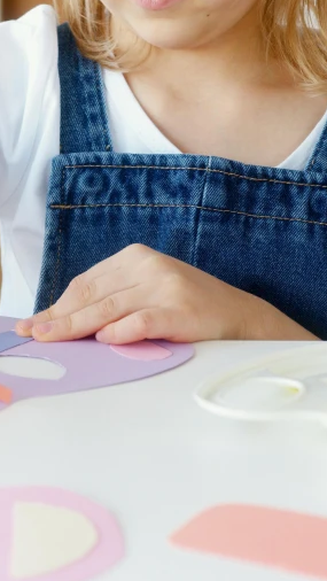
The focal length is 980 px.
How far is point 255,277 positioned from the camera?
67cm

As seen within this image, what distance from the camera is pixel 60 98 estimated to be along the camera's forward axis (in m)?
0.70

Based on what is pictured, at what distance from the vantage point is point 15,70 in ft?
2.32

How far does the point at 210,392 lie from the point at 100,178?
1.04 ft

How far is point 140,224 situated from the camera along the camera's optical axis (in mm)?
656

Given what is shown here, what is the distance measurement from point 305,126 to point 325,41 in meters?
0.07

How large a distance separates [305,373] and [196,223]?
26 centimetres

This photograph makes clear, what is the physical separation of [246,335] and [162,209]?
141 mm

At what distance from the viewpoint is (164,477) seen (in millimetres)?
283

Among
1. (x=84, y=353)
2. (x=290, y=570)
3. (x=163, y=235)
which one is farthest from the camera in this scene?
(x=163, y=235)

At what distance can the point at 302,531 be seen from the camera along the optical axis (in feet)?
0.82

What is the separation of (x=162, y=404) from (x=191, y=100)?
42cm

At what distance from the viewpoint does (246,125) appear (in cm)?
72

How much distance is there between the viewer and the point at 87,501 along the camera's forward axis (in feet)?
0.87

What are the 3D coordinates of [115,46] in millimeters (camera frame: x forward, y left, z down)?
(737, 37, -184)

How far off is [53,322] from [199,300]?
85 millimetres

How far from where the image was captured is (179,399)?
1.19 feet

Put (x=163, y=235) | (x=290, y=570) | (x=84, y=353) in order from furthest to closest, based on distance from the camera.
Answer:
(x=163, y=235) → (x=84, y=353) → (x=290, y=570)

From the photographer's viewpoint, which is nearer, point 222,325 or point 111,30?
point 222,325

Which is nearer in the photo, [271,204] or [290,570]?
[290,570]

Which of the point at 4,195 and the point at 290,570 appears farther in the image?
the point at 4,195

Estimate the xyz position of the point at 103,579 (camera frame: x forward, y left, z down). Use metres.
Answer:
(0.22, 0.01, 0.06)

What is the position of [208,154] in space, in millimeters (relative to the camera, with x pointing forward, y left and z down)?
(708, -32, -98)
